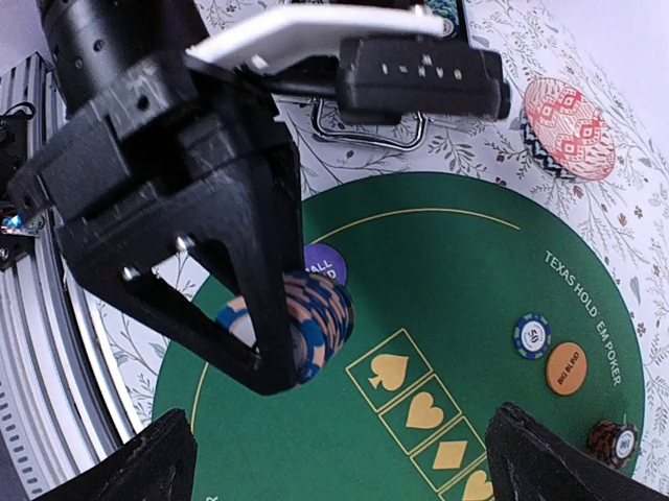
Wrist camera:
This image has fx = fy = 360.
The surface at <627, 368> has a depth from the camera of 27.2 cm.
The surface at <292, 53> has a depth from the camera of 9.8 cm.
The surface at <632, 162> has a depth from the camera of 34.5 cm.
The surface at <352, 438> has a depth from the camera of 24.5 cm.
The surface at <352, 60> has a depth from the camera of 8.7 cm.
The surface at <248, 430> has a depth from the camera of 24.1 cm.
